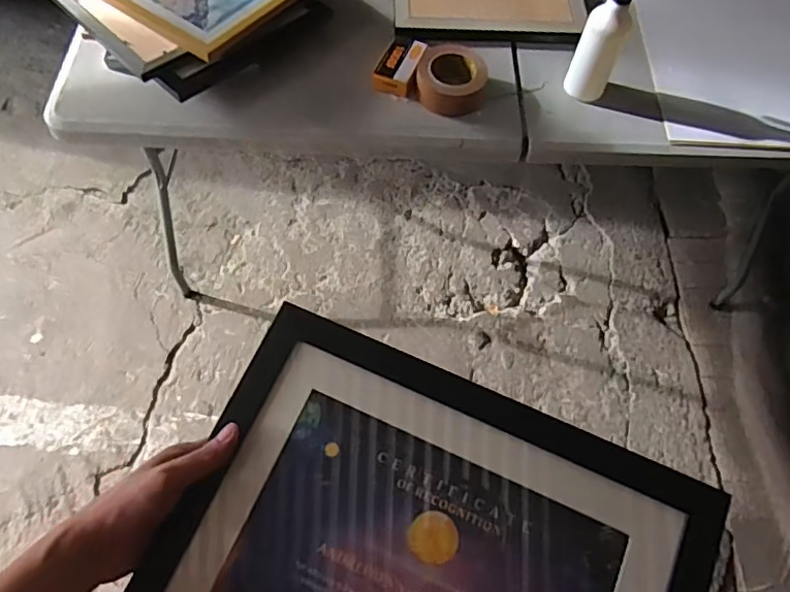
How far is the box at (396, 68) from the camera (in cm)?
99.3
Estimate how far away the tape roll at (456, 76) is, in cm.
97.8
